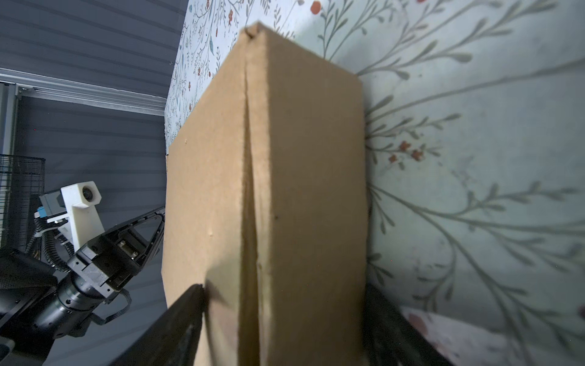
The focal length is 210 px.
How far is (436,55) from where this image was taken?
0.238ft

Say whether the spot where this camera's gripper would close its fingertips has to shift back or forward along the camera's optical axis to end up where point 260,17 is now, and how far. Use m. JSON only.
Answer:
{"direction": "forward", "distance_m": 0.079}

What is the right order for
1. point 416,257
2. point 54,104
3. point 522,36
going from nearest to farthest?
point 522,36 → point 416,257 → point 54,104

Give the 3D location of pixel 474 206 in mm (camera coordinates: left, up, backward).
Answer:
(-61, -9, -65)

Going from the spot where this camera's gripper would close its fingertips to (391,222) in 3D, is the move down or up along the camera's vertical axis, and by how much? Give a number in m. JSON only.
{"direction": "up", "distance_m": 0.033}

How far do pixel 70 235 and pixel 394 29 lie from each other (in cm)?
40.0

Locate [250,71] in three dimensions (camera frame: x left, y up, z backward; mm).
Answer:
(10, 32, -66)

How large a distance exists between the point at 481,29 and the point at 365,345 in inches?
4.56

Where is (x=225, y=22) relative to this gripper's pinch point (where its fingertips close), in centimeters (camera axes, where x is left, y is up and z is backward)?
(6.5, 22.2, -14.7)

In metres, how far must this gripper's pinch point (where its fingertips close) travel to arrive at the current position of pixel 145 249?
0.265

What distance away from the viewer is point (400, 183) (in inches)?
3.28

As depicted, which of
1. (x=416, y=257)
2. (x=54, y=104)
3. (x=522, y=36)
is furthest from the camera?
(x=54, y=104)

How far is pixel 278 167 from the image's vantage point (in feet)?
0.215

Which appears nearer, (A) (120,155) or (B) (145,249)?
(B) (145,249)

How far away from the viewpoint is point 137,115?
72.8 cm

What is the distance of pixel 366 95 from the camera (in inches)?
3.74

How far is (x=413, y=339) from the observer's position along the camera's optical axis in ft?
0.209

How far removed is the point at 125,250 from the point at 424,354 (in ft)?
1.096

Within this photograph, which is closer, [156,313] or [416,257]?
[416,257]

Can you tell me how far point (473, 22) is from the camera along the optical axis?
6.5cm

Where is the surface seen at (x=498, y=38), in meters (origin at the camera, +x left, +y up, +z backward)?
(-0.064, 0.038, -0.060)

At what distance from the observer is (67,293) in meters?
0.260

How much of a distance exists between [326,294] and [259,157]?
5.3 cm

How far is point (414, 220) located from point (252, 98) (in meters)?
0.074

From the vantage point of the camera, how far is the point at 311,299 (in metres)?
0.071

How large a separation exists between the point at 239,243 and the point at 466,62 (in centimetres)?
9.2

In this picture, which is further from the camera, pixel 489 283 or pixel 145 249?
pixel 145 249
